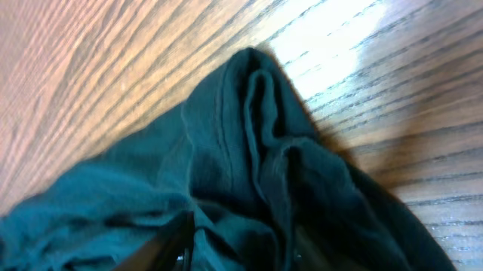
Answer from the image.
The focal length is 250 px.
Which direction along the image's vertical axis must the gripper shift to point at the dark garment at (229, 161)?
[A] down
[B] up
[B] up
how much do we shift the wrist sideways to center the fingers on the dark garment
I need it in cm.
left 0.4 cm
Along the line the hand is pointing, how far ahead of the fingertips does the dark garment lie? I need it in cm.
1.2 cm
